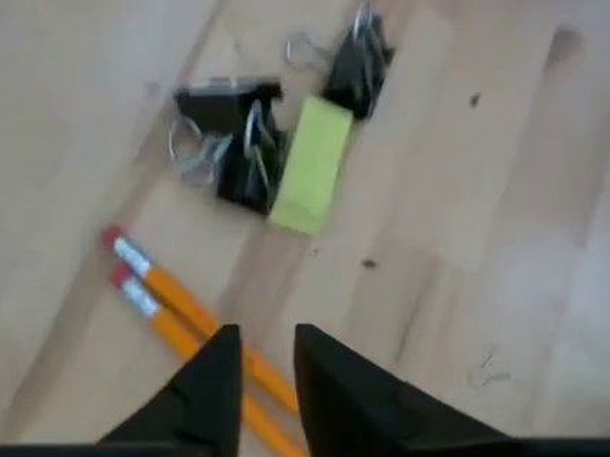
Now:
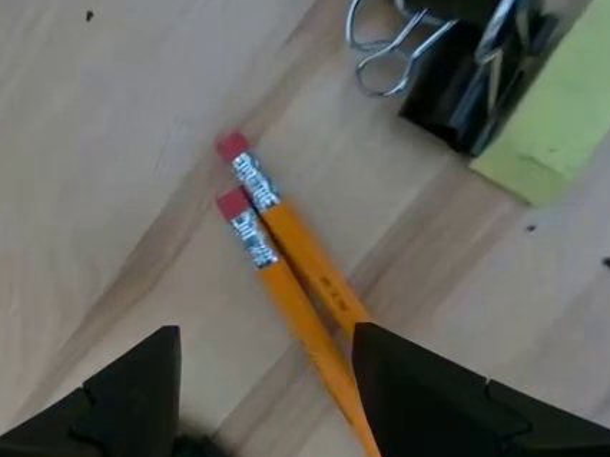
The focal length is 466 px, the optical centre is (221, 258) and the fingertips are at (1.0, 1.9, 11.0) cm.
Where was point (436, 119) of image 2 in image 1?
[237, 194]
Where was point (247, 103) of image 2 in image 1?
[114, 210]
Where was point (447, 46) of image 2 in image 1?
[232, 153]
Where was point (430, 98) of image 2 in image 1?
[231, 184]
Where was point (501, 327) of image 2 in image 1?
[322, 319]
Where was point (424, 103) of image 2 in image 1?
[229, 188]
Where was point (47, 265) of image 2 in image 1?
out of view
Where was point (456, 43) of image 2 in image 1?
[235, 150]
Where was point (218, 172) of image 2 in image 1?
[105, 256]
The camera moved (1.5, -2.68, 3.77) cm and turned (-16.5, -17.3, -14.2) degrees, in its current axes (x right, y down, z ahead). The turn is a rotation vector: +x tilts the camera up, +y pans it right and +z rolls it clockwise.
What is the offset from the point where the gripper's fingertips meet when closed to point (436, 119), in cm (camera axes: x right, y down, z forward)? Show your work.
Same point in image 1: (237, 194)
Lens distortion: small
Without the rotation = (237, 194) rotated by (16.5, 17.3, 14.2) degrees = (428, 65)
Shift in y = 65 - 119 = -54 px
Pixels from centre = 65 - 258 = -193 px
Depth = (focal length * move down - pixels from centre * move ahead) / shift = (466 * (-2.68) - (-193) * 3.77) / (-54) = (-1248.88 - (-727.61)) / (-54) = -521.27 / (-54) = 9.7 cm
Right of the camera = (x - centre x) * depth / focal length = (436 - 221) * 9.7 / 466 = 4.5 cm
Down from the camera = (y - centre y) * depth / focal length = (119 - 258) * 9.7 / 466 = -2.9 cm
Offset = (right, down, depth) - fingertips = (4.5, -2.9, 9.7) - (1.0, 1.9, 11.0) = (3.5, -4.8, -1.3) cm
Is that point where the fingertips would close? no
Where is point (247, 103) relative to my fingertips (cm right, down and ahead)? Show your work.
Same point in image 1: (114, 210)
Lens distortion: small
Without the rotation = (114, 210) rotated by (16.5, 17.3, 14.2) degrees = (287, 60)
Shift in y = 60 - 103 = -43 px
Pixels from centre = 60 - 258 = -198 px
Depth = (focal length * move down - pixels from centre * move ahead) / shift = (466 * (-2.68) - (-198) * 3.77) / (-43) = (-1248.88 - (-746.46)) / (-43) = -502.42 / (-43) = 11.7 cm
Right of the camera = (x - centre x) * depth / focal length = (247 - 221) * 11.7 / 466 = 0.7 cm
Down from the camera = (y - centre y) * depth / focal length = (103 - 258) * 11.7 / 466 = -3.9 cm
Offset = (right, down, depth) - fingertips = (0.7, -3.9, 11.7) - (1.0, 1.9, 11.0) = (-0.3, -5.8, 0.7) cm
Is that point where the fingertips would close? no
